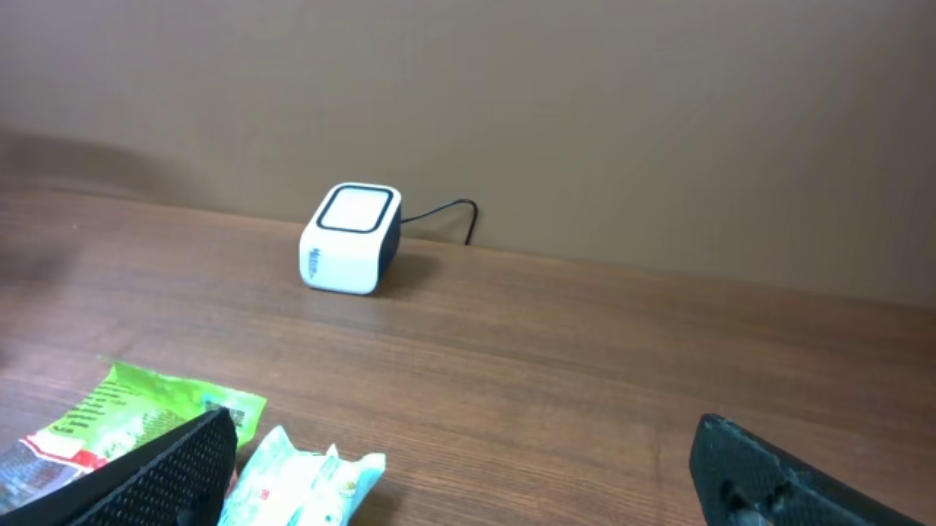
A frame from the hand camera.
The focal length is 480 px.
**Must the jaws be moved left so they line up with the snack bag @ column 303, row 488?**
yes

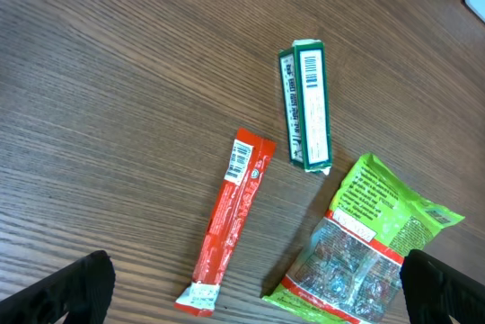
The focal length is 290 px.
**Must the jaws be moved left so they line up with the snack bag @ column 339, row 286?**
no

